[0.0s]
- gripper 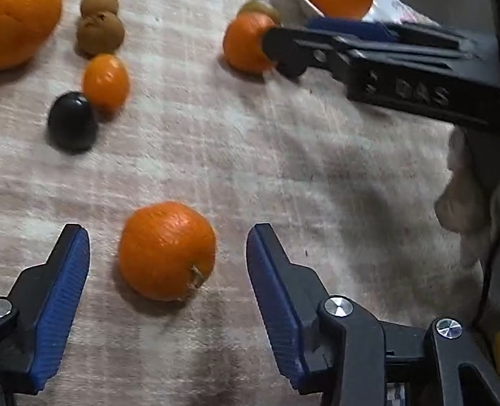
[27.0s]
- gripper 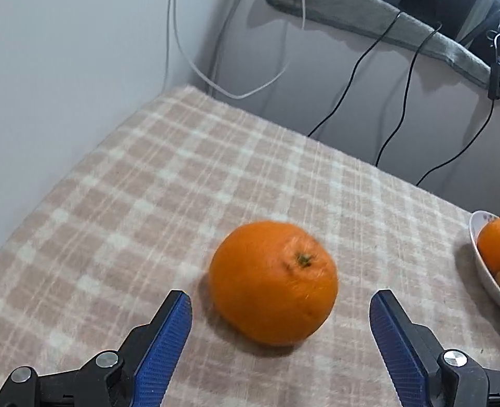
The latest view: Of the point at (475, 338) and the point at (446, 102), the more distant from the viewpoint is the point at (446, 102).
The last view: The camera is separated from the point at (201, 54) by 45.2 centimeters.
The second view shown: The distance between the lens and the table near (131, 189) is 23.3 centimeters.
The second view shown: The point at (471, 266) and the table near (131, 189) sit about 35.3 centimeters from each other.
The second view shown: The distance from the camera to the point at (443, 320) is 22.4 centimeters.
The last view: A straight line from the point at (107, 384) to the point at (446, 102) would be 59.1 centimeters long.
